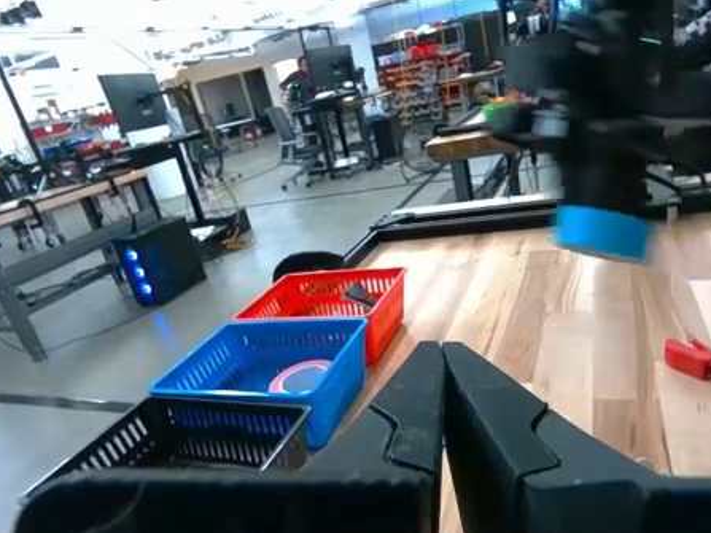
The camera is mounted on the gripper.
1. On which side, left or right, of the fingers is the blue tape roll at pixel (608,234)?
That's right.
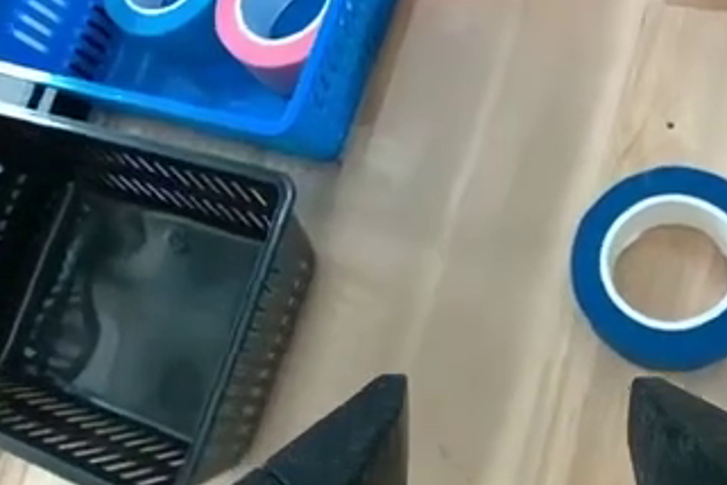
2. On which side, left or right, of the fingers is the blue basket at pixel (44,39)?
That's left.
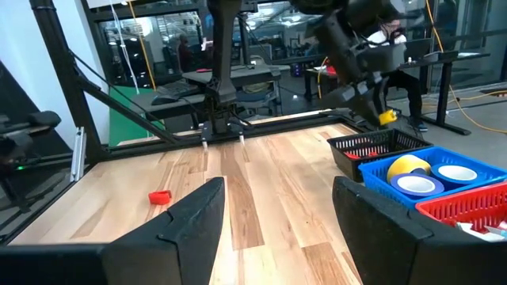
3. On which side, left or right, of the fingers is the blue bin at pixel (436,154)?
That's right.
